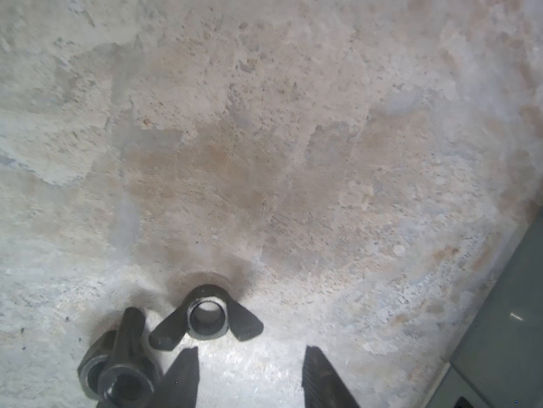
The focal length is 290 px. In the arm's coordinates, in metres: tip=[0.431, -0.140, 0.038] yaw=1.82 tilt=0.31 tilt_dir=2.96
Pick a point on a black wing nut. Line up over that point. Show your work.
Black wing nut: at (206, 317)
Spot straight below the gripper: (245, 334)
Offset right in the image ≈ -0.014 m
Offset up in the image ≈ 0.002 m
Image right, in the arm's axes = (cos(yaw), sin(yaw)) = (cos(1.82), sin(1.82)) = (-0.247, 0.969)
Image up, in the arm's axes = (-sin(yaw), cos(yaw)) = (-0.969, -0.247)
Move = offset right * image right + offset up * image up = -0.014 * (-0.247, 0.969) + 0.002 * (-0.969, -0.247) = (0.002, -0.014) m
Goal = tip + move = (0.431, -0.140) + (0.002, -0.014) = (0.433, -0.154) m
Length of the move = sqrt(0.002^2 + (-0.014)^2) = 0.014 m
Already lined up (within 0.02 m)? 0.014 < 0.02, so yes
